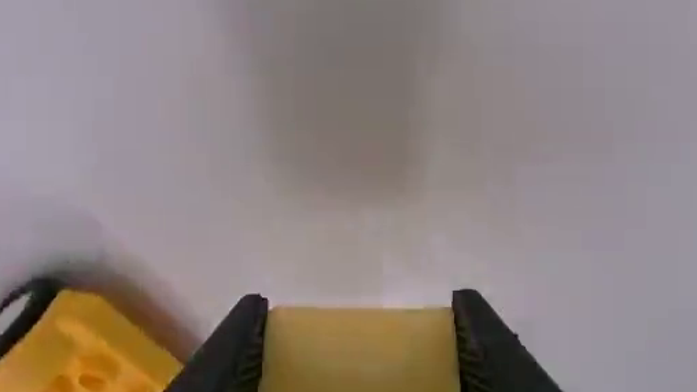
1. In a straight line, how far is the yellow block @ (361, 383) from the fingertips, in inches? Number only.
0.5
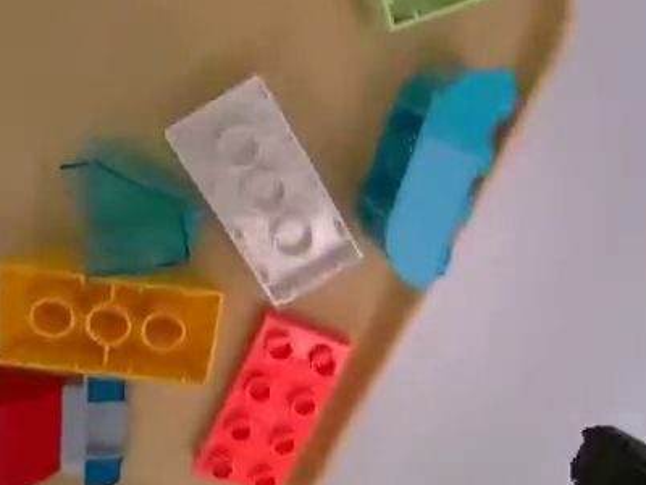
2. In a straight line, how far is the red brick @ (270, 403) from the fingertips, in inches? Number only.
4.6
